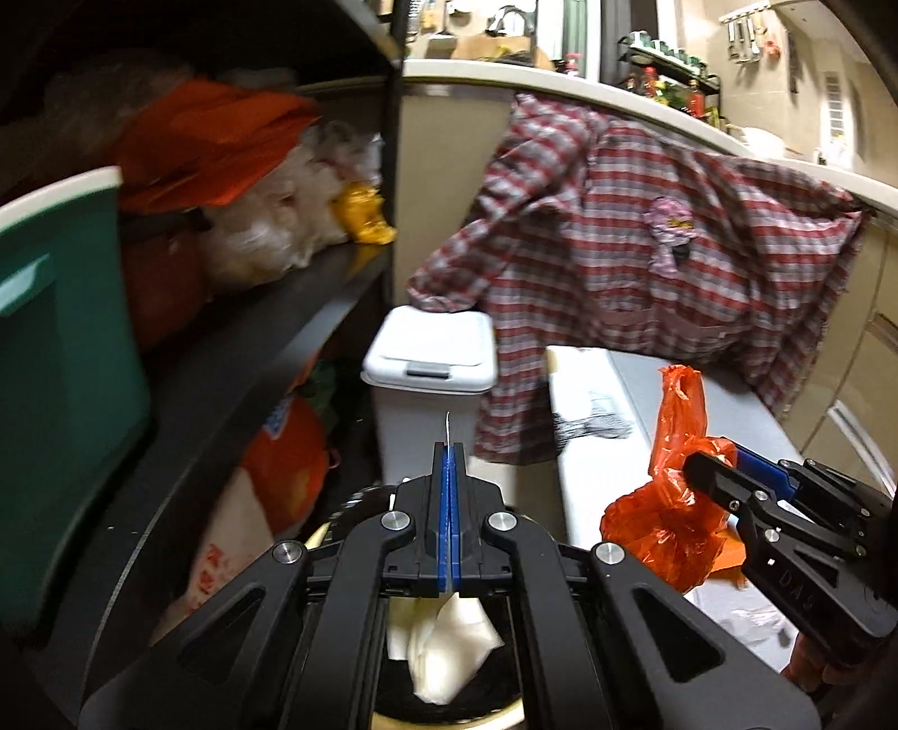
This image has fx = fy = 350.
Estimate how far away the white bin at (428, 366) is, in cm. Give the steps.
Actual span ≈ 18.6 cm
Edges: (373, 399), (495, 378)
Span in the image = √((495 − 373)² + (399 − 378)²) = 124 px
Depth = focal length × actual span ÷ span in the image = 350 × 18.6 ÷ 124 = 52.5 cm
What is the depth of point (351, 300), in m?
0.428
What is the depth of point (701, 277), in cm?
50.3
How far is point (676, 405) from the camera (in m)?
0.155
